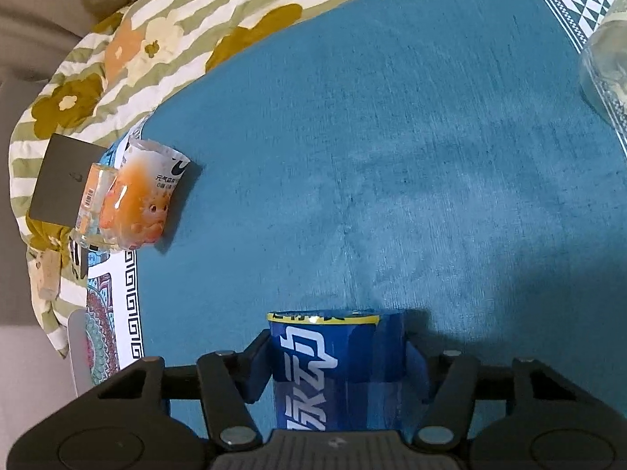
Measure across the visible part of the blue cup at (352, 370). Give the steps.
Real size ≈ 5.0 cm
Edge pixels: (272, 370), (404, 370)
Apparent size = 404 - 272 = 132 px
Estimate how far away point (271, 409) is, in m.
0.191
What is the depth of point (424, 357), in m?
0.102
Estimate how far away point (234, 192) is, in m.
0.234
